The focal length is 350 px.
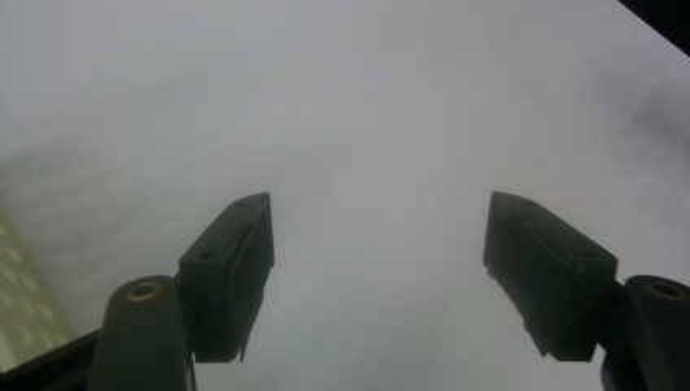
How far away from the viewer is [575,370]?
8.78 inches

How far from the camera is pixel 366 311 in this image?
20.4 centimetres

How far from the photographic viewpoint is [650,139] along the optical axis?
13.68 inches

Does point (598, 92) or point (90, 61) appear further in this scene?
point (598, 92)

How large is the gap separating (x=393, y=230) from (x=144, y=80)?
0.190 metres

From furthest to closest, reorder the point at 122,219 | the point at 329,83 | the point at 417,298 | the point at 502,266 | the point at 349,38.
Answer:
the point at 349,38
the point at 329,83
the point at 417,298
the point at 122,219
the point at 502,266

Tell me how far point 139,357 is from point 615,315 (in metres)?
0.083

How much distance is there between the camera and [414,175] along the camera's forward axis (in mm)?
254

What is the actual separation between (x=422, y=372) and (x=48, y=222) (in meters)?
0.216

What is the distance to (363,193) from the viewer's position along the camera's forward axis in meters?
0.237

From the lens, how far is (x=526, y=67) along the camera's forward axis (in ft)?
1.130

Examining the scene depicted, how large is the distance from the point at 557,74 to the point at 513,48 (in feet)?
0.170

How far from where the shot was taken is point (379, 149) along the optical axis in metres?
0.256

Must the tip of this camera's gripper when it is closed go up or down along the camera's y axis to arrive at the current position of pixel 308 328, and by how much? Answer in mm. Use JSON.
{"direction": "down", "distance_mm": 65}

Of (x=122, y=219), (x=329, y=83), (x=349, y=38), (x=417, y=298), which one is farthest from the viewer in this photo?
(x=349, y=38)

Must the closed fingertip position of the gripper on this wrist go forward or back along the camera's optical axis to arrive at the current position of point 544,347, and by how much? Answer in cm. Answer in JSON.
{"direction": "back", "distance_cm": 3.8}

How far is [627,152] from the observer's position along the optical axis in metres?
0.329

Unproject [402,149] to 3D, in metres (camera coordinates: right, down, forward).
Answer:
(0.042, -0.035, 0.261)

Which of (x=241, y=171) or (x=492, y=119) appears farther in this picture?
(x=492, y=119)

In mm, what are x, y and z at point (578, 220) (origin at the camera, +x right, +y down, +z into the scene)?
(184, 20, 277)

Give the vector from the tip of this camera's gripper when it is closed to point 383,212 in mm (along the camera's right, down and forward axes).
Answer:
(16, 4, 121)

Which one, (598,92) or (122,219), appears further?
(598,92)

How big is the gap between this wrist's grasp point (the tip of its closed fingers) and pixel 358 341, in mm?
111

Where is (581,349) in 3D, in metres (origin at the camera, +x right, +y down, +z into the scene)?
(0.048, 0.031, 0.071)

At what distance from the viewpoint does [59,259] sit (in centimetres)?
17.5

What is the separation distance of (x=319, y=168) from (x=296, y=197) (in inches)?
1.06

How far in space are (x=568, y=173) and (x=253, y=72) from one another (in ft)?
0.882
